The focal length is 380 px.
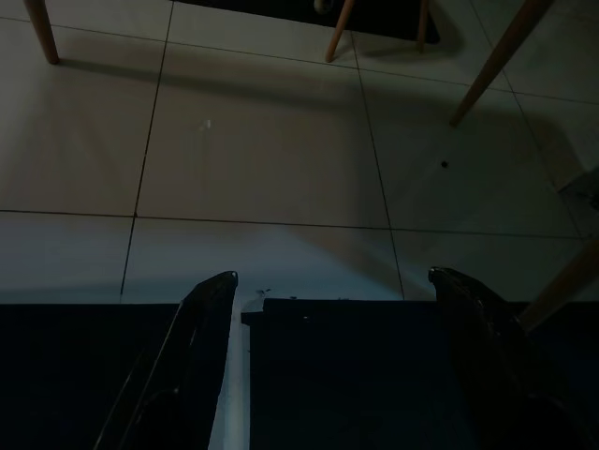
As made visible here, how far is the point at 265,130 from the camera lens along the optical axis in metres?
0.856

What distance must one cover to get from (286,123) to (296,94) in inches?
3.84

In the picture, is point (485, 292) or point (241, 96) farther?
point (241, 96)

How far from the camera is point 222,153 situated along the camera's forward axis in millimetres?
800

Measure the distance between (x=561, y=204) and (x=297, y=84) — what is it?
0.728 m

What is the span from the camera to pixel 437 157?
933 mm

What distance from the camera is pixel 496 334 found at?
7.6 cm

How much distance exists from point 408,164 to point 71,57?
31.19 inches

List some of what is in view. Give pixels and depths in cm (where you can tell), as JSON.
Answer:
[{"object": "dark mat", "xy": [356, 376]}, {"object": "tiled floor", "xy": [262, 151], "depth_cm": 82.9}]

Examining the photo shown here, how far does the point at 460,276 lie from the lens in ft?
0.329

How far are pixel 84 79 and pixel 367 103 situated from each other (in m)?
0.655

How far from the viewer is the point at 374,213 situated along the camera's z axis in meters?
0.814

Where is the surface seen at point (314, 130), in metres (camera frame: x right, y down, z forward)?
(0.030, -0.210, 0.889)

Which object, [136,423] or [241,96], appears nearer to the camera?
[136,423]

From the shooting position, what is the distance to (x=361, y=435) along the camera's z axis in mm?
506

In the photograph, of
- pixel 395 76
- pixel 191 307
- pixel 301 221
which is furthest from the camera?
pixel 395 76

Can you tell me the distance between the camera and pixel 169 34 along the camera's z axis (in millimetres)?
923

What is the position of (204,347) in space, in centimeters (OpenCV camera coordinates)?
(-2.1, 2.7, 8.0)
